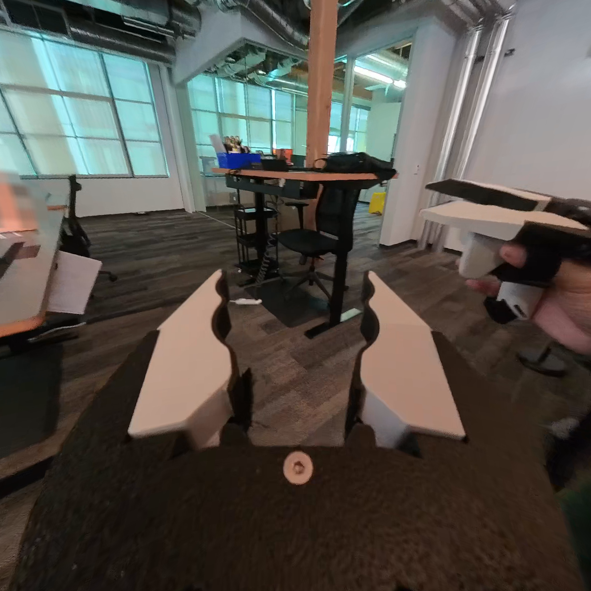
point [120, 269] camera distance = 2.8 m
camera depth of point [307, 372] = 1.5 m
camera depth of point [407, 53] = 3.9 m
point [114, 23] to point [436, 494] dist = 6.6 m
